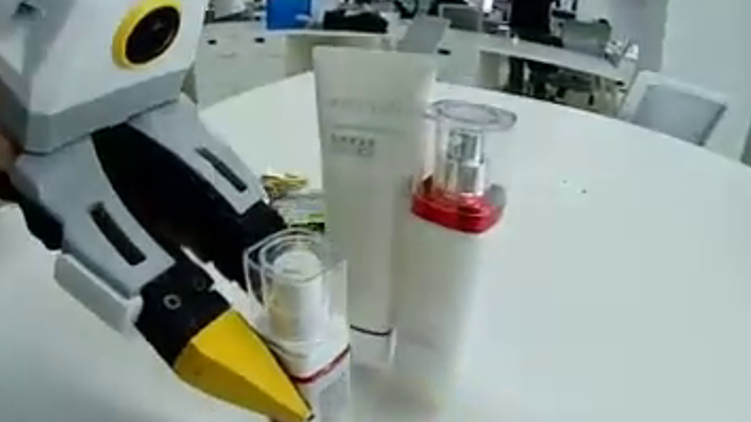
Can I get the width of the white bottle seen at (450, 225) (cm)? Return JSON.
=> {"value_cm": 4.2}
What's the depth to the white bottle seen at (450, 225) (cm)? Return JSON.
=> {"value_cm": 18.8}
